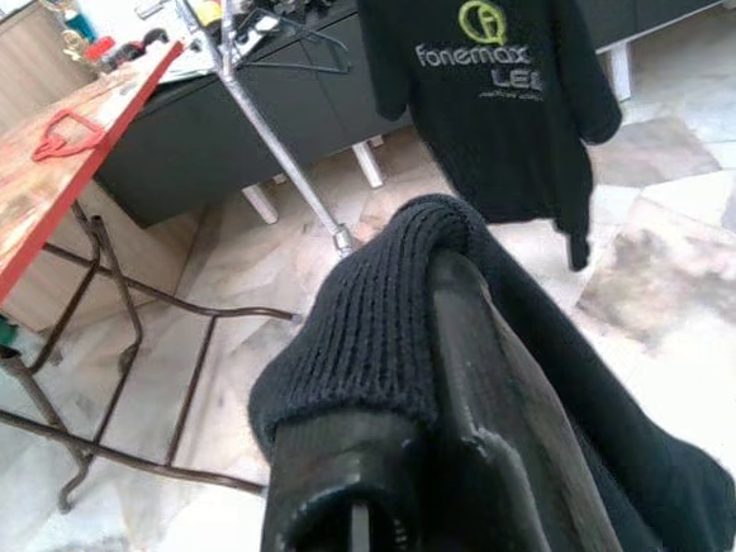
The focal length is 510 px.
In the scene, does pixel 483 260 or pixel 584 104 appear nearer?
pixel 483 260

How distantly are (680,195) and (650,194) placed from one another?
60mm

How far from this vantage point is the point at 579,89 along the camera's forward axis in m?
0.70

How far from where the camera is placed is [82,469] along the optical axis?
3.587 feet

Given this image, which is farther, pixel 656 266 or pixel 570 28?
pixel 656 266

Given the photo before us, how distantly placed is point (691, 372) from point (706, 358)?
1.51 inches

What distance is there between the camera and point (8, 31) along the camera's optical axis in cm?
138.2

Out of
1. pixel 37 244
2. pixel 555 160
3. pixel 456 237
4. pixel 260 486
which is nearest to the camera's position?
pixel 456 237

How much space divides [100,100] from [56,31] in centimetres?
83.4

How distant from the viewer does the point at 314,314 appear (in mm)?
74

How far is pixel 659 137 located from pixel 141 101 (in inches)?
46.84

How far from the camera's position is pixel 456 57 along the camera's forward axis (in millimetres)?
806

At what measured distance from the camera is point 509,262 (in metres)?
0.11

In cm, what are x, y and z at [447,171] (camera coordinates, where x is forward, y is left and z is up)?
(102.4, -15.8, 20.7)

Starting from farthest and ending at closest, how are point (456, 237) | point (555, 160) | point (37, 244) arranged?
1. point (555, 160)
2. point (37, 244)
3. point (456, 237)

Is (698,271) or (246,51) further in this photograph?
(246,51)

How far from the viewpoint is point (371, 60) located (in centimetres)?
89.0

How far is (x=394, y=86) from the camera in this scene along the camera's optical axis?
0.90 meters

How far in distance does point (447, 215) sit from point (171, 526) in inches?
49.26

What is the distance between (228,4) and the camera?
73.6cm

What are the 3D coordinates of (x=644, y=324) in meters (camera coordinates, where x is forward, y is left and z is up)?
(0.979, -0.523, -0.093)

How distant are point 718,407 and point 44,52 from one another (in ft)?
6.04

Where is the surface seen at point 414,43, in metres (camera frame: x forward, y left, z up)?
(0.831, -0.075, 0.375)
